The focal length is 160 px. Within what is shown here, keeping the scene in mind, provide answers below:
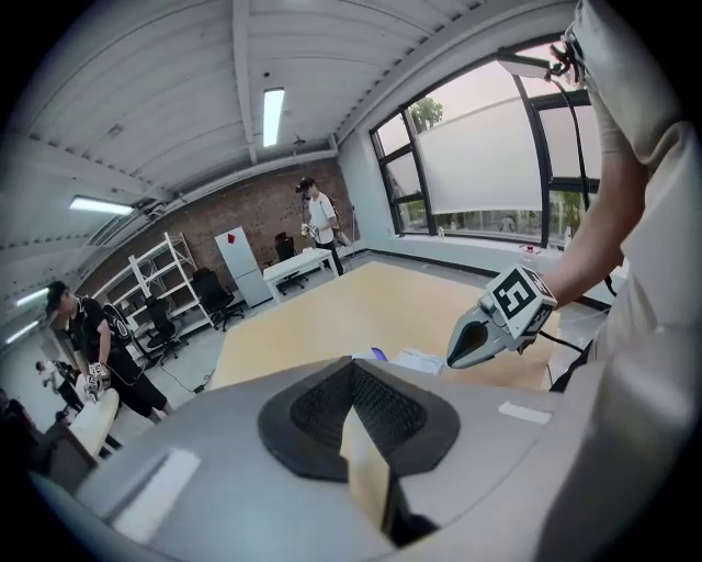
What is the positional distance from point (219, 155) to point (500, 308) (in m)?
4.02

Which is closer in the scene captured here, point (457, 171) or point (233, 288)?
point (457, 171)

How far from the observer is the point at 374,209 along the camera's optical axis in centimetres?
360.1

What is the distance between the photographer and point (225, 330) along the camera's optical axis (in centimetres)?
264.9

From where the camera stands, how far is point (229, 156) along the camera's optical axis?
7.826 ft

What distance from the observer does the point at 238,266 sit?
115.58 inches

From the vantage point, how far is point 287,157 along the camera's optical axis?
301.0cm

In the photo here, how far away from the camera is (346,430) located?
0.872ft

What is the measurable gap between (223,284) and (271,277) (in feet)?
9.02

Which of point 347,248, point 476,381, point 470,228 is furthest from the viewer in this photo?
point 347,248

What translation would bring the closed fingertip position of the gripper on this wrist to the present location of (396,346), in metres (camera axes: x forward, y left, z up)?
(0.349, -0.133, -0.149)

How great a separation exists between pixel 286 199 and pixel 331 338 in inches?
155.21

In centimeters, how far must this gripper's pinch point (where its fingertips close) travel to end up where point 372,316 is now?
52.6

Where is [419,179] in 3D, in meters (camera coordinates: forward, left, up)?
(2.508, -1.236, 1.733)

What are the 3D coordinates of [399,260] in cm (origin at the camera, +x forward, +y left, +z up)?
(333.8, -106.0, 36.7)

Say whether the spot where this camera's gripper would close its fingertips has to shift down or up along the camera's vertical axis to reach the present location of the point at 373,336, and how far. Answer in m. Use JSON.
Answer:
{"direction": "down", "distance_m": 0.139}

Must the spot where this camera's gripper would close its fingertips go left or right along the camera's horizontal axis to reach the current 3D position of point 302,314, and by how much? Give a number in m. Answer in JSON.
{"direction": "left", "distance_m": 0.235}

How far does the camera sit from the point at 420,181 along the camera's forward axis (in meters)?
2.51

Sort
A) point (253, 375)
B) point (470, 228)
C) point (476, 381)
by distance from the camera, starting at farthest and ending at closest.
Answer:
point (470, 228) > point (253, 375) > point (476, 381)

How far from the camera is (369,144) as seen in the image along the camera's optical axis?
2.92 m

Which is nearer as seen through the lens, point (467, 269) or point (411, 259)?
point (467, 269)

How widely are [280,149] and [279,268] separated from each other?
3.11m

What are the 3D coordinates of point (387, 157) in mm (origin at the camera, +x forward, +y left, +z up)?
(2868, -789, 2457)

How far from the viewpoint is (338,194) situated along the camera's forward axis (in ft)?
13.57

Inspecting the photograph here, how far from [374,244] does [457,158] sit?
272.1 cm

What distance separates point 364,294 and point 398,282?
0.18 metres

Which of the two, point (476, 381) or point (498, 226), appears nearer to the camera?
point (476, 381)
